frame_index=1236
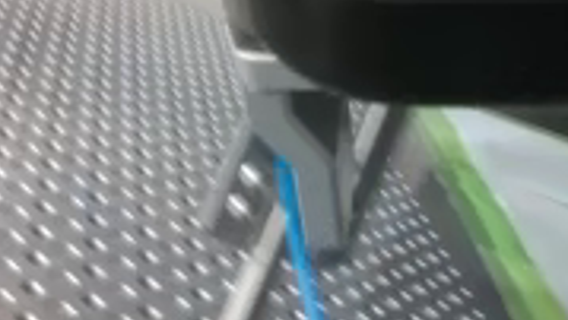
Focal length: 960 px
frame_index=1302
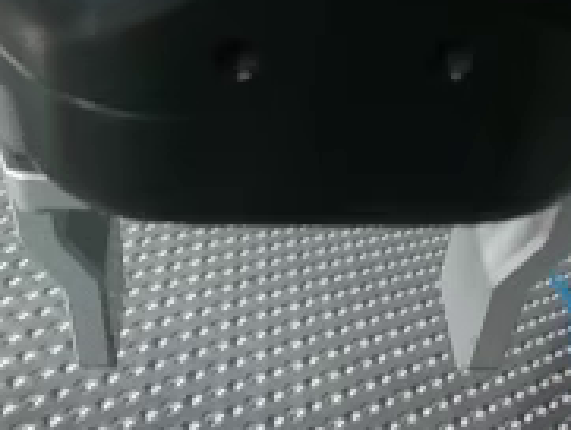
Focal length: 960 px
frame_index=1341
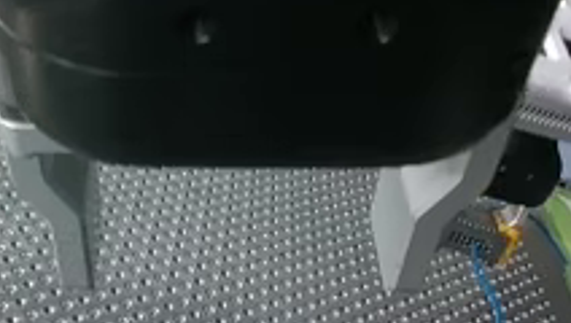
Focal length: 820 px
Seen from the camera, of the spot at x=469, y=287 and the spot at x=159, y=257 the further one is the spot at x=469, y=287.
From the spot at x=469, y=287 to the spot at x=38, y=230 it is 38.7 centimetres.
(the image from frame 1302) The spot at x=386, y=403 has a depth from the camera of 49.1 centimetres.
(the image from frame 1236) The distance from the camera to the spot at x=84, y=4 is 67.1 centimetres.
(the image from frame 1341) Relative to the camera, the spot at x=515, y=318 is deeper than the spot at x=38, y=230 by 13.4 centimetres.
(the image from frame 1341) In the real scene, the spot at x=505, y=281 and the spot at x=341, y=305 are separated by 20.3 centimetres, point to point.
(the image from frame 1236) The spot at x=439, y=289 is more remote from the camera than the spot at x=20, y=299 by 12.6 centimetres.
